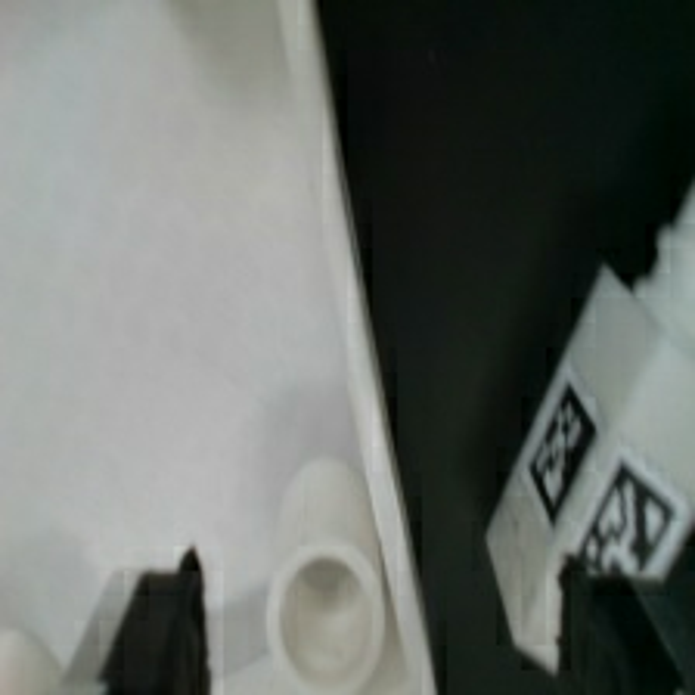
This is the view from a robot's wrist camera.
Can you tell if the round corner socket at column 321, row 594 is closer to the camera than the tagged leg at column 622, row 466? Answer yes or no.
No

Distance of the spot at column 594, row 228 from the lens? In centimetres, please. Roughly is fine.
14

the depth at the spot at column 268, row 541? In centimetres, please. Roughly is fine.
16

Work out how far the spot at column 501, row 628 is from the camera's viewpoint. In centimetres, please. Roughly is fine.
18

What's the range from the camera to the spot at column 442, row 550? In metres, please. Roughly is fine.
0.17

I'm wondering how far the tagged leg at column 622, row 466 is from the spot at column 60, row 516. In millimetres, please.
167

